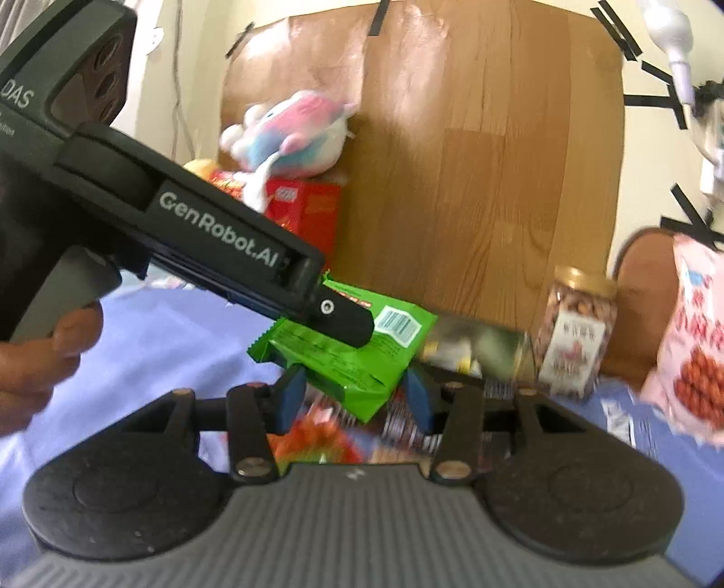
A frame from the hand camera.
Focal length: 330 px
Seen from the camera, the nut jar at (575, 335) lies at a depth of 324 mm.
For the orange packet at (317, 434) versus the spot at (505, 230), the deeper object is the spot at (505, 230).
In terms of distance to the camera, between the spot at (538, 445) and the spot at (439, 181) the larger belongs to the spot at (439, 181).
